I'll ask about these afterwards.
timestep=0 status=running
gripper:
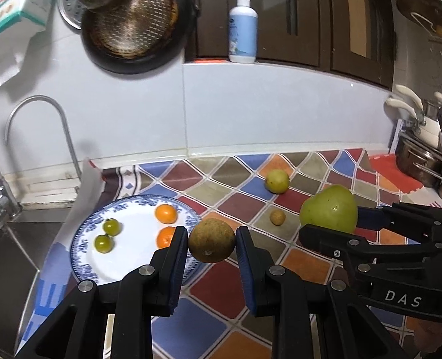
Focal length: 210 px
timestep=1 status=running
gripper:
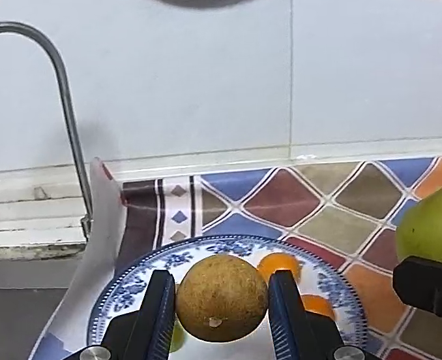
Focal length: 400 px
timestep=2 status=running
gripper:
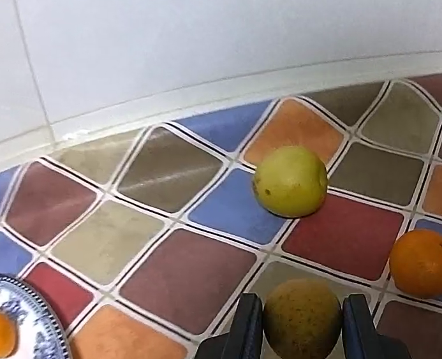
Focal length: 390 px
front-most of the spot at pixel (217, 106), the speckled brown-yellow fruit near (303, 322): speckled brown-yellow fruit near (303, 322)
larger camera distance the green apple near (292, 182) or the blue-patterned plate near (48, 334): green apple
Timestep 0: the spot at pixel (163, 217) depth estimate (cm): 31.3
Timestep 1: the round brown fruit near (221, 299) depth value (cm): 11.2
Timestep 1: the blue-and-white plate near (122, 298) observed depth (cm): 32.3
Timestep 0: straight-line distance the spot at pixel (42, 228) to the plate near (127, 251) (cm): 24.9
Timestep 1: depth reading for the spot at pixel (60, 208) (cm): 45.4
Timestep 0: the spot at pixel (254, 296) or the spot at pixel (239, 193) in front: spot at pixel (254, 296)
